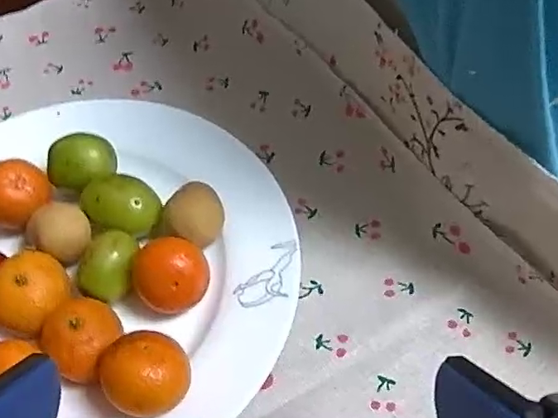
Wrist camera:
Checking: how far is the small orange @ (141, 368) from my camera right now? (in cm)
Approximately 20.1 centimetres.

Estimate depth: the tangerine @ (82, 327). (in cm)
Its depth is about 21.6 centimetres.

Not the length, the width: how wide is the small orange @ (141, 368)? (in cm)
Close to 3.2 centimetres.

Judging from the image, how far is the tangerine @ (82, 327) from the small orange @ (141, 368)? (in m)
Somewhere around 0.031 metres.

